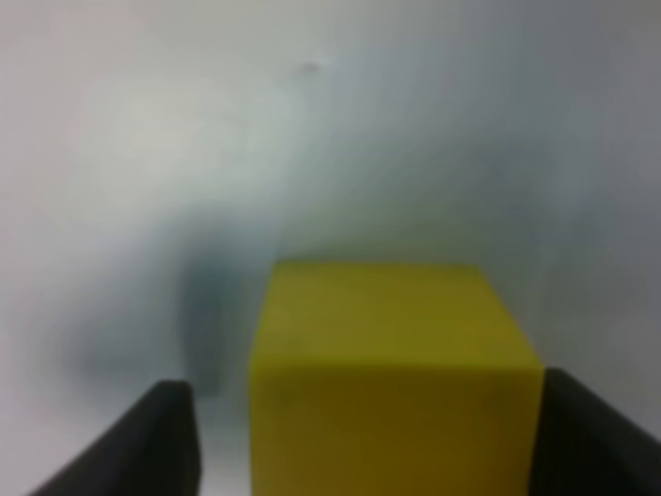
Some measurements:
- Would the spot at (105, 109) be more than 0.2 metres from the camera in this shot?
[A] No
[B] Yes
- A
